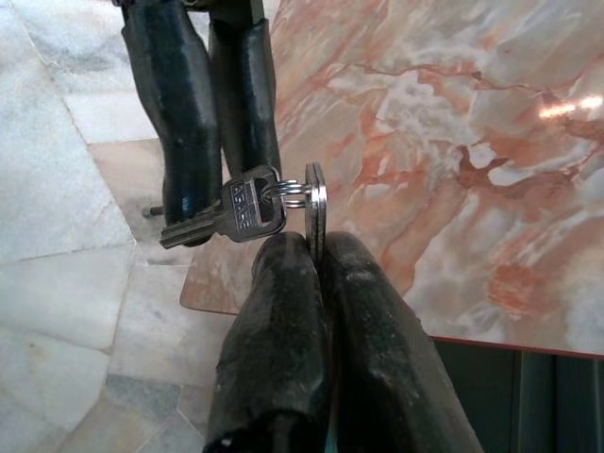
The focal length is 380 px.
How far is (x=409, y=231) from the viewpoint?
38.4 cm

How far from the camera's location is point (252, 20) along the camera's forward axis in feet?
0.424

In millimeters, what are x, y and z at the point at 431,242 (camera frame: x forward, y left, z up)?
(361, -124, -15)

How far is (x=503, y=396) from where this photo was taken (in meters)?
0.767

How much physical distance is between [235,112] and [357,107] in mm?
430

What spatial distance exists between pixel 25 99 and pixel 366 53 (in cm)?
71.1

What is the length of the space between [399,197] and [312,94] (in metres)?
0.305

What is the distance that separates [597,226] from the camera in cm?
27.0

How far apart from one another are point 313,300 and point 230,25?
0.351 feet

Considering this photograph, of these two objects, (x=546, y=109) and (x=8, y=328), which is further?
(x=8, y=328)

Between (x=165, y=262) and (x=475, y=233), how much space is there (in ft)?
2.457

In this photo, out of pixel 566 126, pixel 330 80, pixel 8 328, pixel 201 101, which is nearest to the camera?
pixel 201 101

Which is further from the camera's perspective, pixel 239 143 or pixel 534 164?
pixel 534 164

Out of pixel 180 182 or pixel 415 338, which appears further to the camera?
pixel 180 182

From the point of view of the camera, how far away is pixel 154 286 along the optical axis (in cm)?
88.0

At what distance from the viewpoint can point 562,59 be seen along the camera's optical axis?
34.0cm

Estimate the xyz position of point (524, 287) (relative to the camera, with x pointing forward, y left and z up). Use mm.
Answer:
(289, -170, -46)

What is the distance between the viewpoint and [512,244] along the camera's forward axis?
0.306 metres

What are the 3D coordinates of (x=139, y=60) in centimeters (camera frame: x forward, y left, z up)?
(10.7, 4.7, 4.7)

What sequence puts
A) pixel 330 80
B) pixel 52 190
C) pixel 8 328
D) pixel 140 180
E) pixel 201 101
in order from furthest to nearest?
1. pixel 140 180
2. pixel 52 190
3. pixel 8 328
4. pixel 330 80
5. pixel 201 101

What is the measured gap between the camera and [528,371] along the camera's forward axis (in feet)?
2.570

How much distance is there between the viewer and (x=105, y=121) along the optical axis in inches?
34.30

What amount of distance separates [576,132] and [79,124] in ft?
2.980
